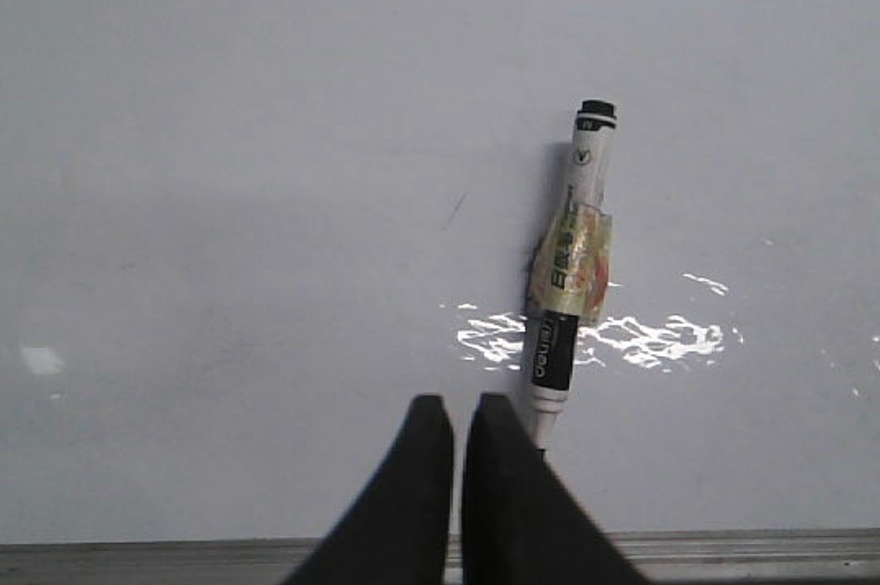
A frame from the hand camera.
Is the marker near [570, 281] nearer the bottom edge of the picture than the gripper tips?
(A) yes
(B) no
B
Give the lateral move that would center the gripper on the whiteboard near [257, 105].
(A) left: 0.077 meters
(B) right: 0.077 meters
A
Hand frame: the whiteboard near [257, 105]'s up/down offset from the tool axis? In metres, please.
Up: 0.004 meters.
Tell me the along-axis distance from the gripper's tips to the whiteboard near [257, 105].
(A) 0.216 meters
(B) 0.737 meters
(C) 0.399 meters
A
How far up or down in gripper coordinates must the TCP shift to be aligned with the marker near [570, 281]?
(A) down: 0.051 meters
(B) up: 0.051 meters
A
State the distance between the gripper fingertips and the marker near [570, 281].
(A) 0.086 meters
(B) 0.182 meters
B
